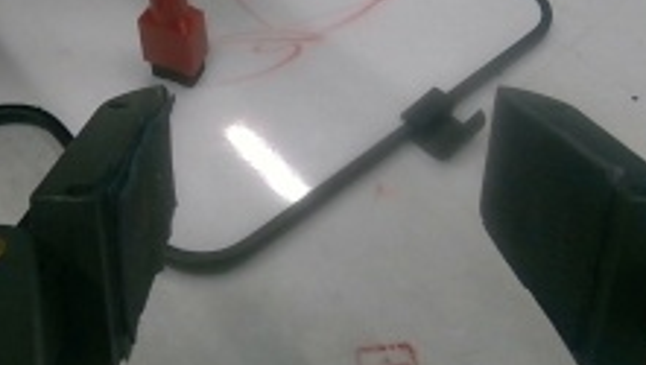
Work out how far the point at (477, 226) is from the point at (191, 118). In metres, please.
About 0.085 metres.
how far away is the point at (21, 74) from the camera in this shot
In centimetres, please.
About 18.5 centimetres.
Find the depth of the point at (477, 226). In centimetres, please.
About 17.3 centimetres.
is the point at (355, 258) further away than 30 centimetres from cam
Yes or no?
No.
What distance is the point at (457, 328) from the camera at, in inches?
About 6.2 inches.
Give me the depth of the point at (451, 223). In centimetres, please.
About 17.2 centimetres.
